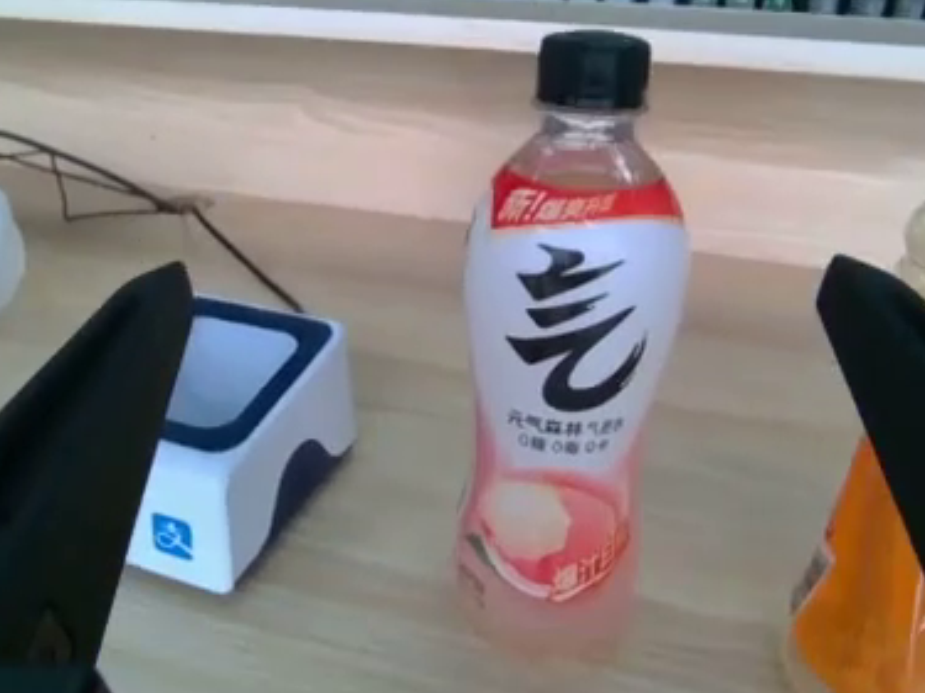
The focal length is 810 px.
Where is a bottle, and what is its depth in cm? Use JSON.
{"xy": [573, 284], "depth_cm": 20.9}
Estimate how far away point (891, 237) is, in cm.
49.5
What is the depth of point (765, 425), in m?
0.372
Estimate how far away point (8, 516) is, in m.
0.077
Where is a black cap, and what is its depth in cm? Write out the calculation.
Location: (590, 60)
Edges: (538, 65), (648, 75)
Apparent size = √((648 − 538)² + (75 − 65)²) = 110 px
Physical size ≈ 2.8 cm
Depth = focal length × physical size ÷ apparent size = 810 × 2.8 ÷ 110 = 20.6 cm
